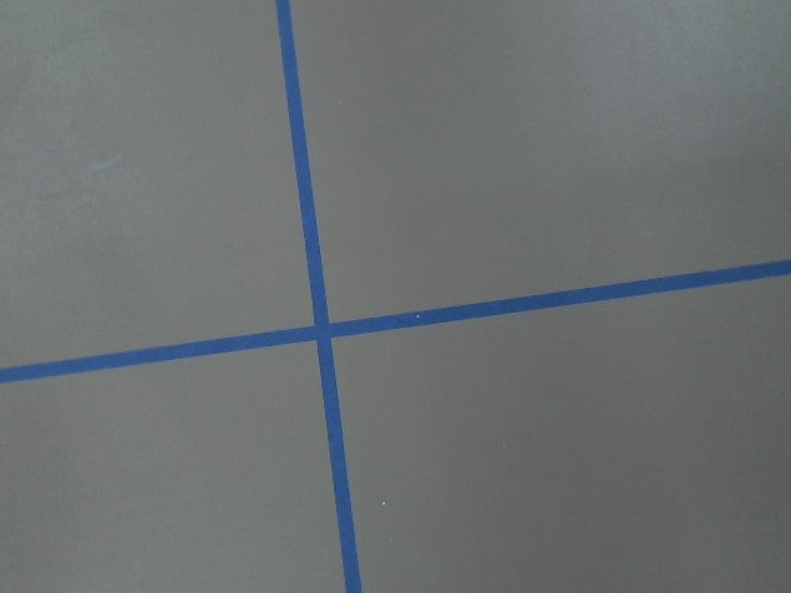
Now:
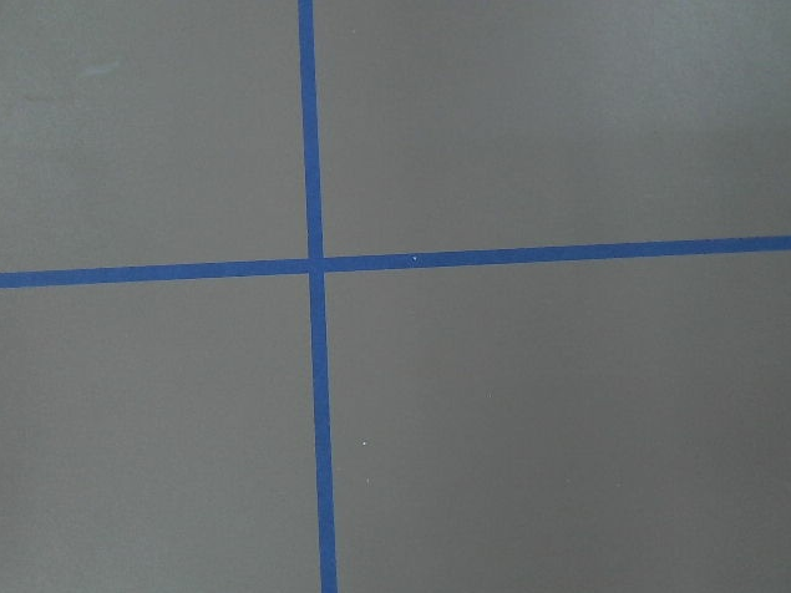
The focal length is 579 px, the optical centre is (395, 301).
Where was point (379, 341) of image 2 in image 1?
[390, 401]
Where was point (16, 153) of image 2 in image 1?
[32, 250]
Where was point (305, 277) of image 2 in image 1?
[313, 344]
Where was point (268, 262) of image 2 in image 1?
[276, 332]
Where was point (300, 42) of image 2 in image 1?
[290, 118]
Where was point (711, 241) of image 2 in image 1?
[713, 272]
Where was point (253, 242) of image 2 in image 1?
[260, 314]
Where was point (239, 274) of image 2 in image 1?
[250, 347]
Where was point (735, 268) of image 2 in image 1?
[740, 297]
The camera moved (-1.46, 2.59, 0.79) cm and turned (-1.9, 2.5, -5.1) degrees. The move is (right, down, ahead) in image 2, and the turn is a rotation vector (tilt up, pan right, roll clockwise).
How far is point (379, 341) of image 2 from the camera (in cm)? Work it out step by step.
Same point in image 1: (390, 401)
Lens distortion: small
With the camera's turn undone = (390, 401) rotated by (1.9, -2.5, 5.1) degrees = (357, 380)
Shift in y = 380 - 341 = 39 px
Pixels from centre = 380 - 301 = 79 px
Depth = (focal length · move down - pixels from centre · move ahead) / shift = (579 · 2.59 - 79 · 0.79) / 39 = (1499.61 - 62.41) / 39 = 1437.2 / 39 = 36.9 cm
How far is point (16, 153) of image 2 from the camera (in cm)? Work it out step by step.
Same point in image 1: (32, 250)
Lens distortion: small
With the camera's turn undone = (32, 250) rotated by (1.9, -2.5, 5.1) degrees = (1, 194)
Shift in y = 194 - 153 = 41 px
Pixels from centre = 194 - 301 = -107 px
Depth = (focal length · move down - pixels from centre · move ahead) / shift = (579 · 2.59 - (-107) · 0.79) / 41 = (1499.61 - (-84.53)) / 41 = 1584.14 / 41 = 38.6 cm
